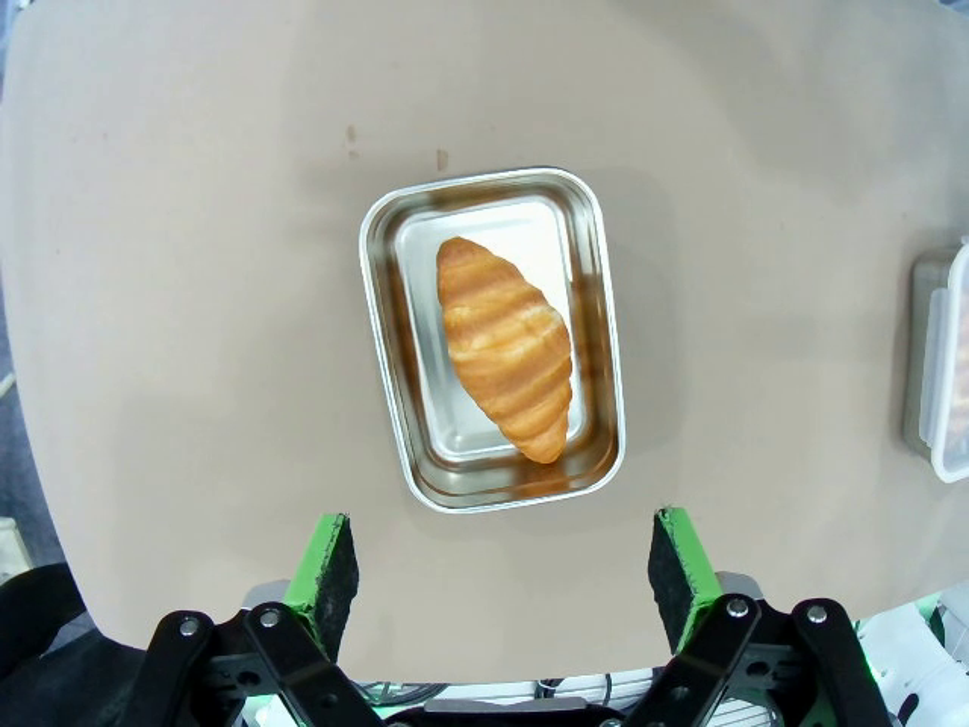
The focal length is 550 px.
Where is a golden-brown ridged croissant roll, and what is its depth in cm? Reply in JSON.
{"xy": [506, 347], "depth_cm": 29.7}
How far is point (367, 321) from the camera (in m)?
0.337
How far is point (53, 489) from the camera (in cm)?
37.1
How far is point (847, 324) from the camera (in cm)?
34.1
